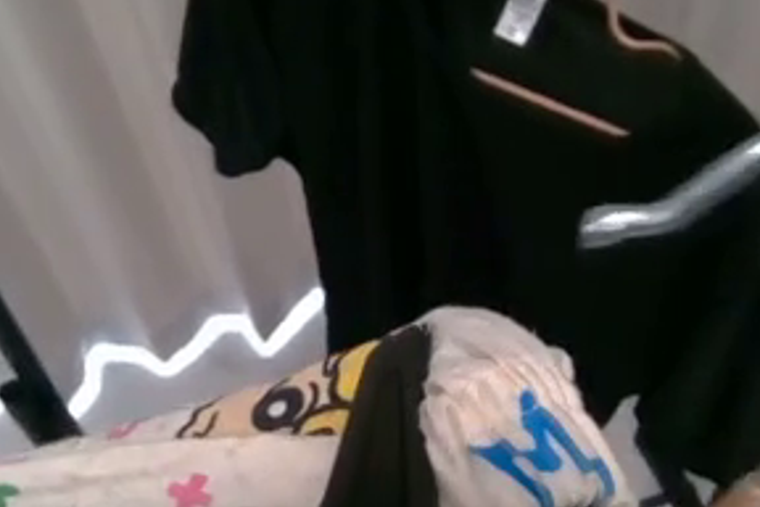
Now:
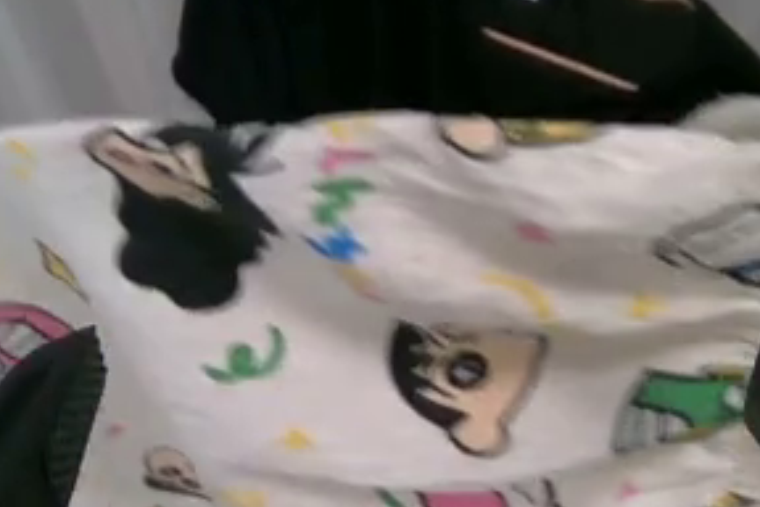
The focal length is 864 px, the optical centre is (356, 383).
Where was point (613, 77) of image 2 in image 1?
[603, 123]
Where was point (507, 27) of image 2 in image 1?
[497, 69]
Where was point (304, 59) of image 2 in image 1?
[298, 93]
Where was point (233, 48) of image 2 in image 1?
[228, 81]
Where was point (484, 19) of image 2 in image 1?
[473, 61]
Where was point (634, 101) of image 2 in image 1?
[623, 146]
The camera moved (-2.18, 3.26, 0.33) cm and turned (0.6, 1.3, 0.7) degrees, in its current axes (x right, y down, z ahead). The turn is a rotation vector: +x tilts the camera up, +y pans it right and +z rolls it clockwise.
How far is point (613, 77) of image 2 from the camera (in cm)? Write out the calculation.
Same point in image 1: (603, 123)
Lens distortion: small
Without the rotation = (603, 123) rotated by (-0.6, -1.3, -0.7) degrees = (578, 132)
Parallax in y = 132 - 77 = 55 px
Pixels from centre = 132 - 383 = -251 px
Depth = (focal length × move down - pixels from centre × move ahead) / parallax = (864 × 3.26 - (-251) × 0.33) / 55 = (2816.64 - (-82.83)) / 55 = 2899.47 / 55 = 52.7 cm
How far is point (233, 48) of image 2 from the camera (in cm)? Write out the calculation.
Same point in image 1: (228, 81)
Lens distortion: small
Without the rotation = (228, 81) rotated by (-0.6, -1.3, -0.7) degrees = (205, 92)
Parallax in y = 92 - 48 = 44 px
Pixels from centre = 92 - 383 = -291 px
Depth = (focal length × move down - pixels from centre × move ahead) / parallax = (864 × 3.26 - (-291) × 0.33) / 44 = (2816.64 - (-96.03)) / 44 = 2912.67 / 44 = 66.2 cm
